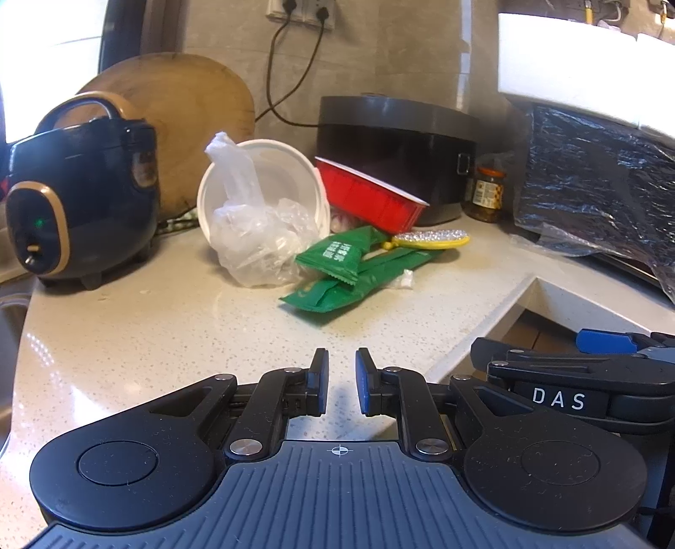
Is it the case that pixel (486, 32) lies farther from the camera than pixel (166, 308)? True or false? True
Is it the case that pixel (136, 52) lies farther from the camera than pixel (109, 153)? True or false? True
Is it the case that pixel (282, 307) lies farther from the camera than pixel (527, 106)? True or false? False
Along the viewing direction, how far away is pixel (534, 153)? Around 456 mm
